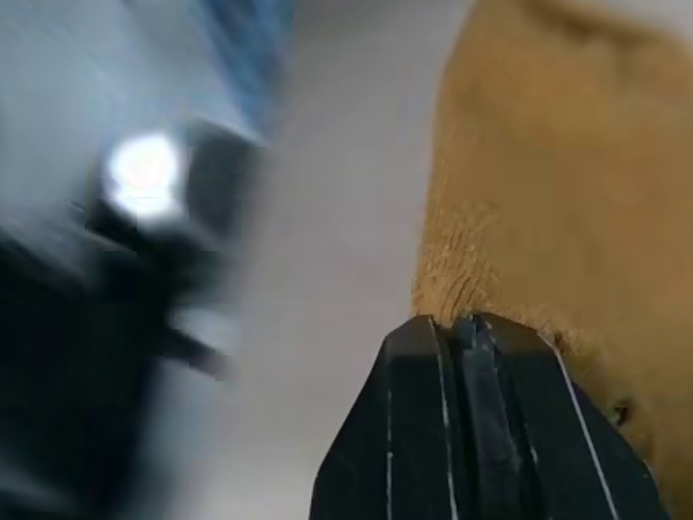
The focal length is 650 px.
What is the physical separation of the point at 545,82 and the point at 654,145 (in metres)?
0.029

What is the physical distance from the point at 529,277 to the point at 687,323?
0.034 meters

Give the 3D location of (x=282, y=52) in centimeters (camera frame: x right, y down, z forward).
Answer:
(-2.1, -6.9, 21.8)

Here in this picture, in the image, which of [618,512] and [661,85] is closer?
[618,512]

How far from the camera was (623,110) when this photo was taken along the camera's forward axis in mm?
148

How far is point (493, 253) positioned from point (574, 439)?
0.054 metres

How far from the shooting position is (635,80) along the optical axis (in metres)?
0.155

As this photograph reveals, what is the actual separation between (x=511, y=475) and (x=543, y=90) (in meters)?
0.112

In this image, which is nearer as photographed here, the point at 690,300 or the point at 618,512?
the point at 618,512

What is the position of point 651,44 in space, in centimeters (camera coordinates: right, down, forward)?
(8.0, -5.7, 16.4)

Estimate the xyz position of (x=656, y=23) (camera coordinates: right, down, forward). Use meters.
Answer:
(0.088, -0.067, 0.178)

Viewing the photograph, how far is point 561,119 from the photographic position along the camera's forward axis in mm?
144

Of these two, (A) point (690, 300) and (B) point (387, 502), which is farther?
(A) point (690, 300)

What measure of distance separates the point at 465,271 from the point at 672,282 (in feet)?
0.148

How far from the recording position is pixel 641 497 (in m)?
0.058

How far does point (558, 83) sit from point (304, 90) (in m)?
0.083

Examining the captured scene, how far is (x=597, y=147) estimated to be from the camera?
139mm

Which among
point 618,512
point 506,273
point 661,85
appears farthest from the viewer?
point 661,85

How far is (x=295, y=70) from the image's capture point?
0.210 meters

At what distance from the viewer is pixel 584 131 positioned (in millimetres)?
142

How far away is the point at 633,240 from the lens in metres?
0.125

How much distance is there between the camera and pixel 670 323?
0.116 metres

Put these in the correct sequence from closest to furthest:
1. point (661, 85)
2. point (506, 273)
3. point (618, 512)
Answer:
point (618, 512) → point (506, 273) → point (661, 85)
